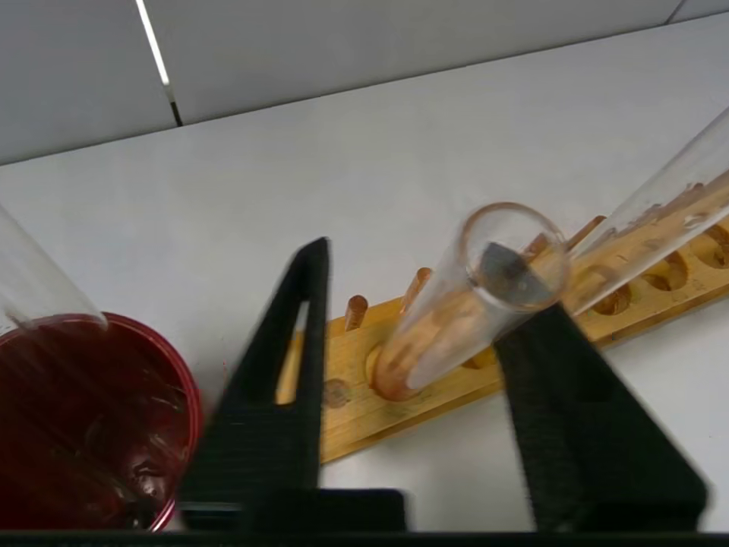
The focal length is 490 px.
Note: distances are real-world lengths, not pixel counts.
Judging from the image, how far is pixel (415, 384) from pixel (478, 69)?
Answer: Roughly 0.281 meters
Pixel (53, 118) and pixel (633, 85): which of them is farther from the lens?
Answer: Pixel (633, 85)
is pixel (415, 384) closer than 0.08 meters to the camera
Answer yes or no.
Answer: No
